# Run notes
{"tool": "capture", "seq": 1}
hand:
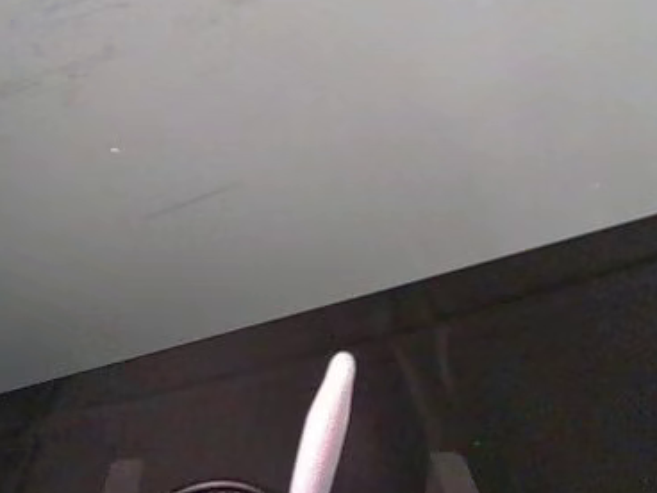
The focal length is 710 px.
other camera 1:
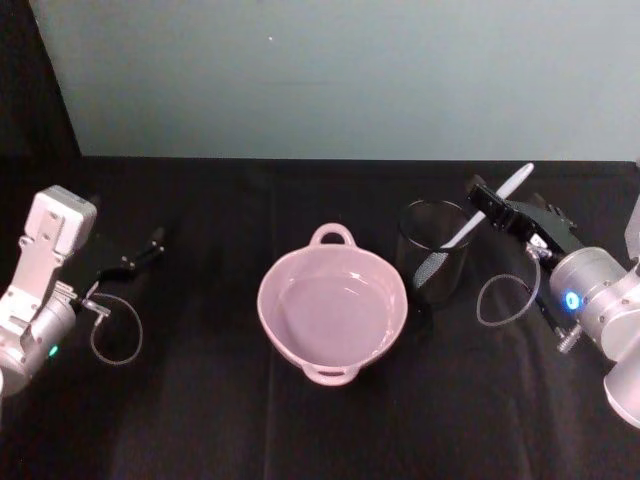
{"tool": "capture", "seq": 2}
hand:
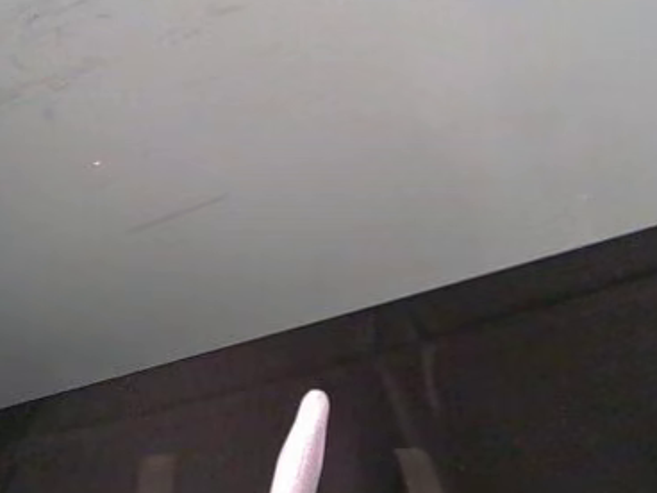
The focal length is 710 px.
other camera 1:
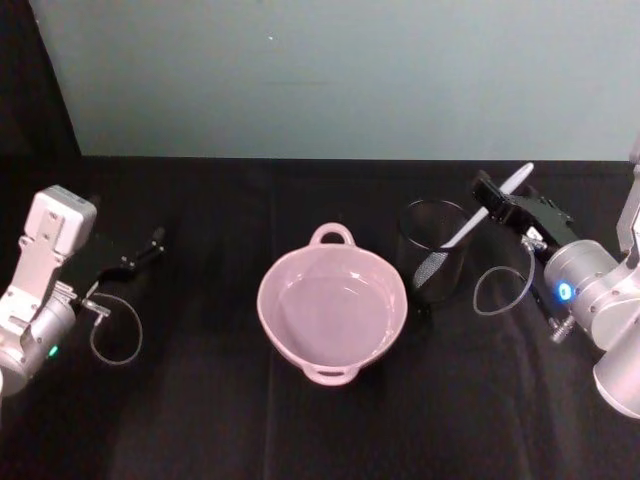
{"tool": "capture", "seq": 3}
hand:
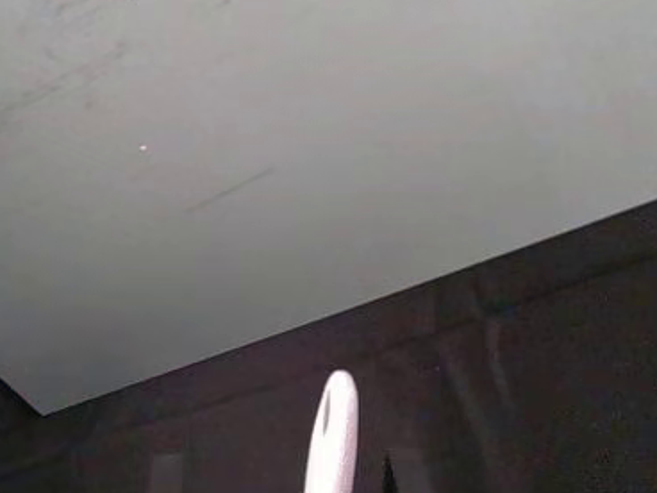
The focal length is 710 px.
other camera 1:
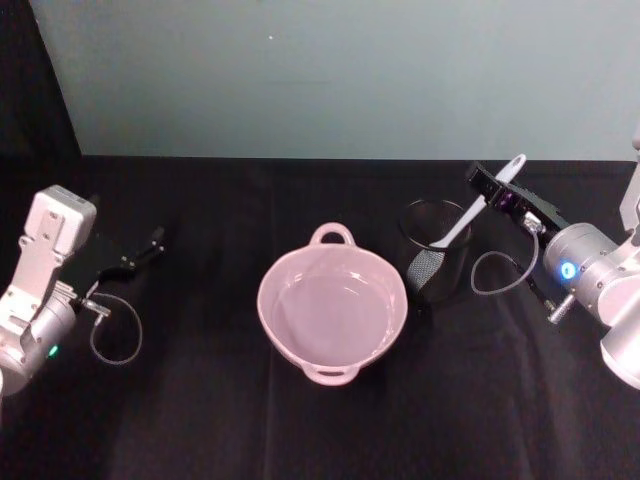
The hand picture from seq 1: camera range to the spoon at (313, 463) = 174 millimetres
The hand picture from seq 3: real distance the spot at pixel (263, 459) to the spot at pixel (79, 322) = 561 millimetres
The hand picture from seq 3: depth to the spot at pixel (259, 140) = 706 millimetres
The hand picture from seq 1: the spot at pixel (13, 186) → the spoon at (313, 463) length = 688 millimetres
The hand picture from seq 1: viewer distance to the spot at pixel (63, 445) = 455 millimetres
